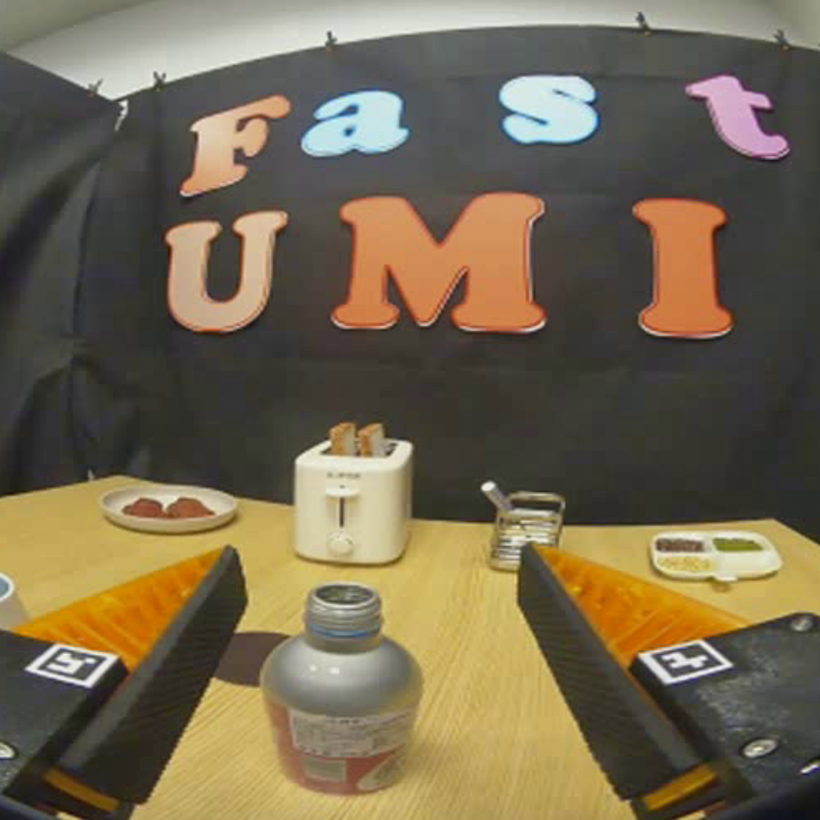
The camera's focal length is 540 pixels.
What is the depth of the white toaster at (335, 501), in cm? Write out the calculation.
Actual span ≈ 13.5 cm
Edges: (293, 501), (409, 501)
Span in the image = 409 − 293 = 116 px
Distance from the camera = focal length × actual span / span in the image = 540 × 13.5 / 116 = 62.8 cm
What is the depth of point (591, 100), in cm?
81.2
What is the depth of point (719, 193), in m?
0.742
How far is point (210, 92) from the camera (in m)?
1.091
